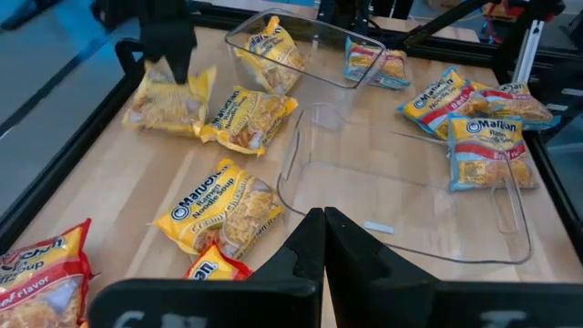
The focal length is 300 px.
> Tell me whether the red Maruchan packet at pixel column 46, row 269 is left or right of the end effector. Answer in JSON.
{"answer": "left"}
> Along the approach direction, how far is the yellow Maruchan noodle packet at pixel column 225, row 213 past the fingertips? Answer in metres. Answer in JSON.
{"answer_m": 0.220}
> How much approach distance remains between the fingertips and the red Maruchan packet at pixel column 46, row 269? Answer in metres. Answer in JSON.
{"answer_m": 0.142}
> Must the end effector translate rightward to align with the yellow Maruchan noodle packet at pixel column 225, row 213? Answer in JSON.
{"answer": false}
